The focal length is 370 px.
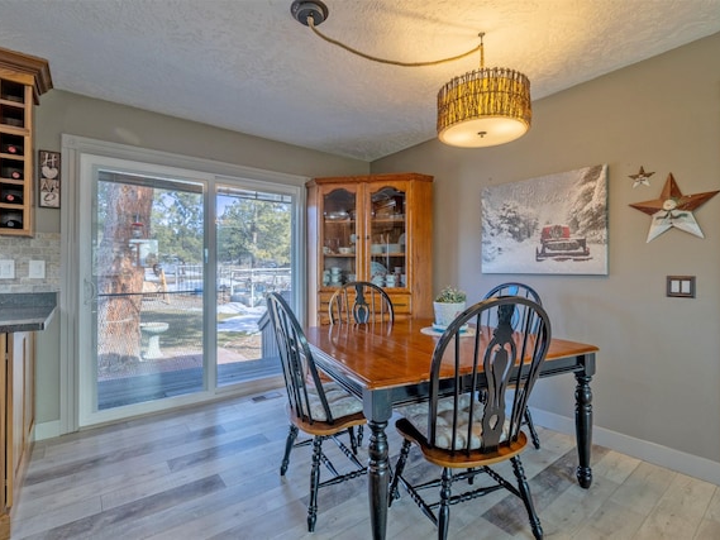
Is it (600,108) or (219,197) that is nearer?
(600,108)

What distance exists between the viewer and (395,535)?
1.54 meters

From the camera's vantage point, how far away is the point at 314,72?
2.26m

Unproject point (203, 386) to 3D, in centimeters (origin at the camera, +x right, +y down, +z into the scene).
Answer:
(-129, 96, 308)

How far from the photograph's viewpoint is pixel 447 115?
5.24 ft

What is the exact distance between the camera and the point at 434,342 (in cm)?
191

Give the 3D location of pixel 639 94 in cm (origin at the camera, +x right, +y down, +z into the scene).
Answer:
(163, -102, 211)

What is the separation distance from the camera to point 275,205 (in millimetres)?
3499

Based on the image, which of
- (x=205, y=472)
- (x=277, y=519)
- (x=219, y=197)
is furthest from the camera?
(x=219, y=197)

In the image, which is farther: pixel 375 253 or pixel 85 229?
pixel 375 253

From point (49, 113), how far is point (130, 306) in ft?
4.55

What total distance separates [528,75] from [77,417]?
372cm

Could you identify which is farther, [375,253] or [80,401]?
[375,253]

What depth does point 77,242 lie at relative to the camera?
2546 mm

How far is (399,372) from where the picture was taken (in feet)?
4.50

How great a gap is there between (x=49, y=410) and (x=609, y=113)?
13.3 ft

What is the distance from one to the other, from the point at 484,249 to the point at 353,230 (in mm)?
1206

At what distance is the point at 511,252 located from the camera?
2719 millimetres

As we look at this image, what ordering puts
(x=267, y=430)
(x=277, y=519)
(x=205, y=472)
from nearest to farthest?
1. (x=277, y=519)
2. (x=205, y=472)
3. (x=267, y=430)

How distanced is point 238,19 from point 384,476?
6.87 feet

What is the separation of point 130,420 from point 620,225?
355 centimetres

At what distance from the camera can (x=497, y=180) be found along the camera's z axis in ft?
9.35

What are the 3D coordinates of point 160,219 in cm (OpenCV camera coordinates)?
(-155, -39, 290)
